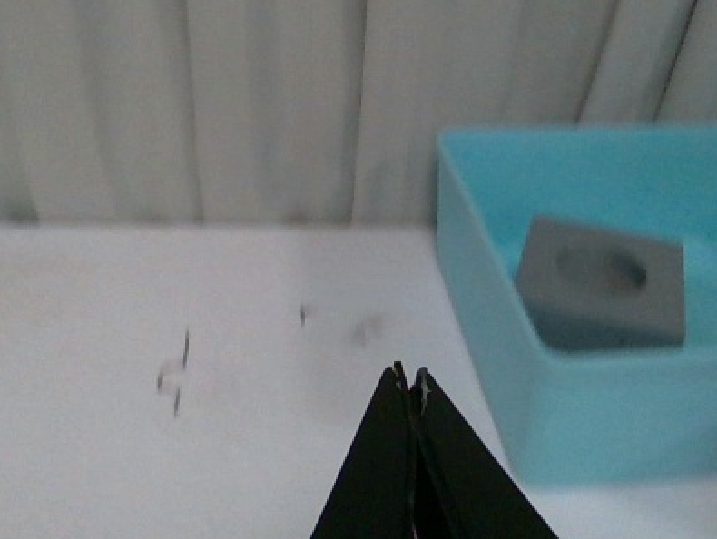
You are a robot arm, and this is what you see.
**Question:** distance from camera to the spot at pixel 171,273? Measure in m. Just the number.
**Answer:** 0.540

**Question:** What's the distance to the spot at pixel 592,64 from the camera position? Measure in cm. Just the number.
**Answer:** 51.6

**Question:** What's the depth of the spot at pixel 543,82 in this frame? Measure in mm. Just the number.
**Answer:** 525

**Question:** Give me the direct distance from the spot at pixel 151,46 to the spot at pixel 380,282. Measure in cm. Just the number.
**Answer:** 23.2

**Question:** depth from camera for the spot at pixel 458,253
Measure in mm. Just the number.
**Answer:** 477

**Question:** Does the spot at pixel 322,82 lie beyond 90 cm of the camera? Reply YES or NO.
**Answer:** NO.

